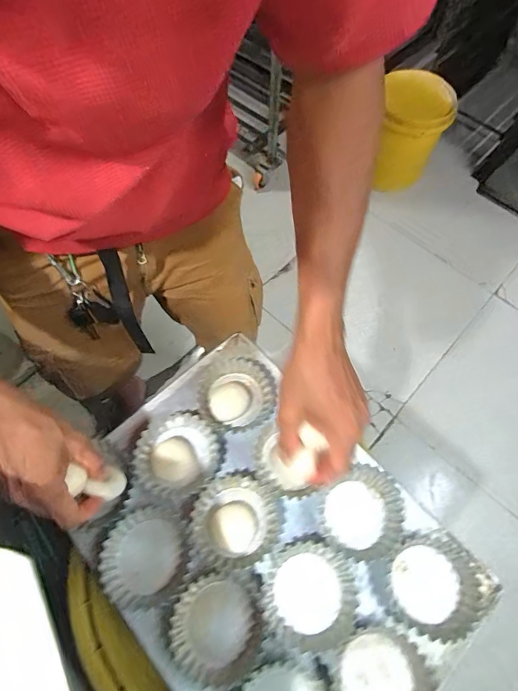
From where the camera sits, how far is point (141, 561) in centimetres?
44.2

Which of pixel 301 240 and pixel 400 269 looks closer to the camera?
pixel 301 240

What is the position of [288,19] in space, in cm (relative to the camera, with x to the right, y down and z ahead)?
(1.9, -21.6, 25.1)

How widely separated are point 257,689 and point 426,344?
1.093 metres

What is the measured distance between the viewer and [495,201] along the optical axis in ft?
4.841

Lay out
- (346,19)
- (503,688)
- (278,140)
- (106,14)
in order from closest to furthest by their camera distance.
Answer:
1. (106,14)
2. (346,19)
3. (503,688)
4. (278,140)

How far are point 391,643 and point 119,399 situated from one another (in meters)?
0.762

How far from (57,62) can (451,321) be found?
1.311 metres

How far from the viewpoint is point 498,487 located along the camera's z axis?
4.442ft

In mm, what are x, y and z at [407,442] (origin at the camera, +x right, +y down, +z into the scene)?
(439, 287, 1120)

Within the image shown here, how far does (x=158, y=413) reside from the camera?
0.515 metres

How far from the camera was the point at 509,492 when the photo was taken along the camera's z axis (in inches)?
52.68

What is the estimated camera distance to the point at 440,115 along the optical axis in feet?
4.014

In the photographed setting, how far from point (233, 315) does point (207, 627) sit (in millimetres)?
446

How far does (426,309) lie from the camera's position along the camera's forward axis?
4.293 feet

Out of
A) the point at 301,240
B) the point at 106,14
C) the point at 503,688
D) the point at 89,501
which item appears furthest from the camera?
the point at 503,688

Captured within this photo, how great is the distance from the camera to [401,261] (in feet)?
4.540

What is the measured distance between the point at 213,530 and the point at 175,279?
0.356 m

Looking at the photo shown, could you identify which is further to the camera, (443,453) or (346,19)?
(443,453)

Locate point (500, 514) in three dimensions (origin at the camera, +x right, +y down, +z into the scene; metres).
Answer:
(0.659, 0.460, 1.031)

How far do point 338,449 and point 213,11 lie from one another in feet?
1.011

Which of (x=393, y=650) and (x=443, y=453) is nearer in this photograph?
(x=393, y=650)

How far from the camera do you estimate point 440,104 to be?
1216 mm
